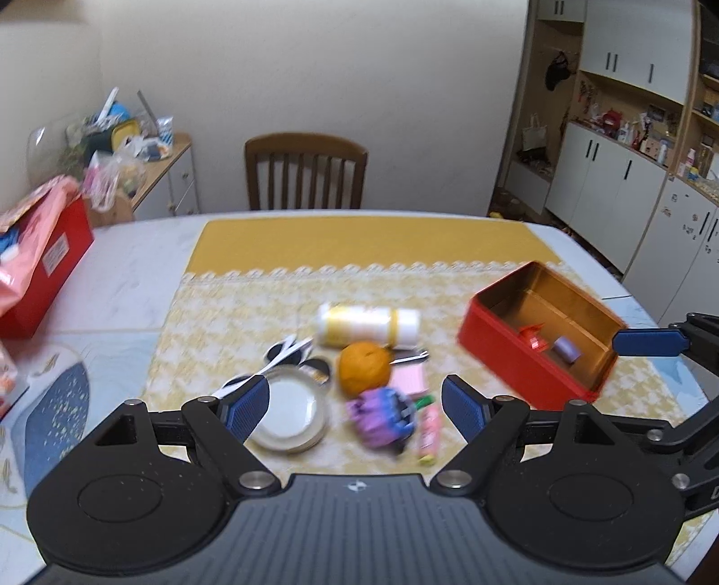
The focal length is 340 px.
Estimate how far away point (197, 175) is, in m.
1.10
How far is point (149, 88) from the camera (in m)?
0.83
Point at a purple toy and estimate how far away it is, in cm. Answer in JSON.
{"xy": [383, 415], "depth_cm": 25.8}
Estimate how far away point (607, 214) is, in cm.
179.3
